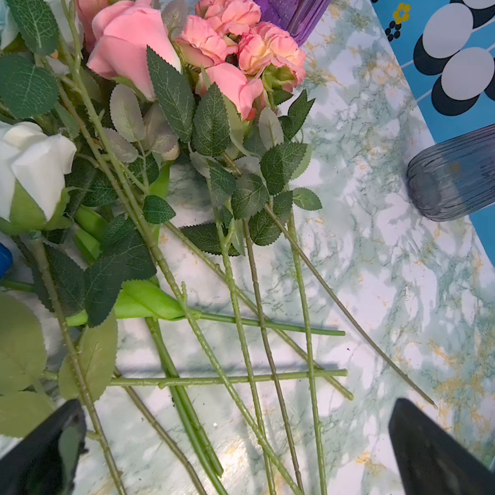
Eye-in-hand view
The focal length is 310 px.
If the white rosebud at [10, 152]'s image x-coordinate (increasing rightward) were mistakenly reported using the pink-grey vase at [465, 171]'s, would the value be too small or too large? Too large
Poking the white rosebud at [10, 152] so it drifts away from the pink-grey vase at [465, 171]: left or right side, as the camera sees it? Right
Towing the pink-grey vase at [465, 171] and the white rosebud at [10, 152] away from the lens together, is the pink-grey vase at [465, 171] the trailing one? No
